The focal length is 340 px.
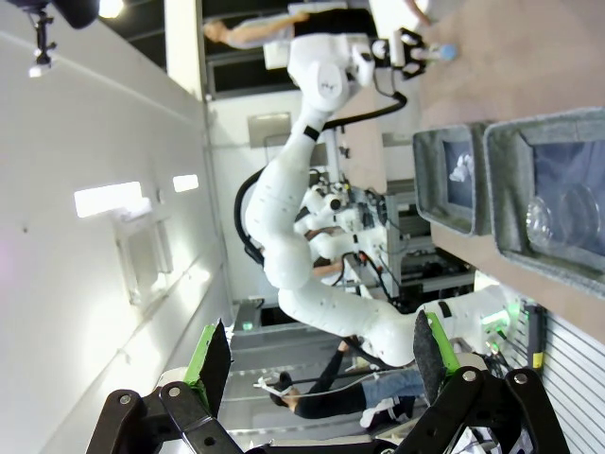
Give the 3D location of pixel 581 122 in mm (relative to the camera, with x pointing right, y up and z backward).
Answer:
(383, 152, -347)

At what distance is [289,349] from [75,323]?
11.193 ft

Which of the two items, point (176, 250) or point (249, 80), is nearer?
point (176, 250)

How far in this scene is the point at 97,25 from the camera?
212.6 cm

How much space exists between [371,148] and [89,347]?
6.883 ft

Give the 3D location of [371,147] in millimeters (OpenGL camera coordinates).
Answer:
(399, 493, -1927)

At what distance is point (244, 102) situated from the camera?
5.78 m

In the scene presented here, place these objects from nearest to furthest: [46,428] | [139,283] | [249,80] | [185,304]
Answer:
[46,428], [139,283], [185,304], [249,80]

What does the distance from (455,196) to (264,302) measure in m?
5.20

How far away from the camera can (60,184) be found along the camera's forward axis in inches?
68.73

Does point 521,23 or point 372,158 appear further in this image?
point 372,158

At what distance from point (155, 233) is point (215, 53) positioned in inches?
159.66

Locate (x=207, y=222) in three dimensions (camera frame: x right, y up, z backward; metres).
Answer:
(-1.418, 0.158, -5.090)

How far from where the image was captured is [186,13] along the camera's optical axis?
4.86m

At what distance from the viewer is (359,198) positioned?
2.44 metres

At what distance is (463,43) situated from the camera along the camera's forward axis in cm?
61.8

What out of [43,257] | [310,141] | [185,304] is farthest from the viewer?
[185,304]

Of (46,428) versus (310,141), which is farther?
(46,428)

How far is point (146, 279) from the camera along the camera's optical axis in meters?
2.82

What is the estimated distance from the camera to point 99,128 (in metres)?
2.26

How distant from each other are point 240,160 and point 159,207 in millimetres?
2720

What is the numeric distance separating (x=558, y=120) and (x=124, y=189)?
2.91 meters

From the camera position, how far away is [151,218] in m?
3.12
